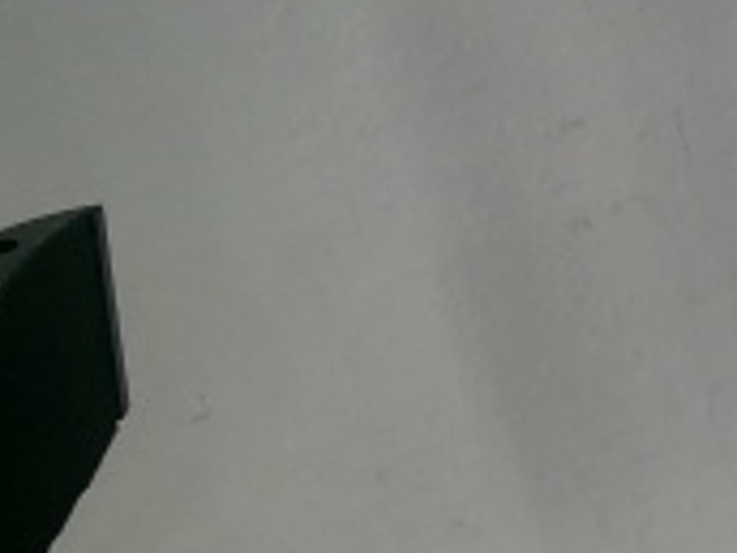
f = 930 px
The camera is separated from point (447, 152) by 24 cm.
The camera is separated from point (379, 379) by 26 cm.
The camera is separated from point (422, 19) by 23 cm.
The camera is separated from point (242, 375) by 26 cm.
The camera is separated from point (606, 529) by 27 cm.
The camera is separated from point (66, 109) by 24 cm.
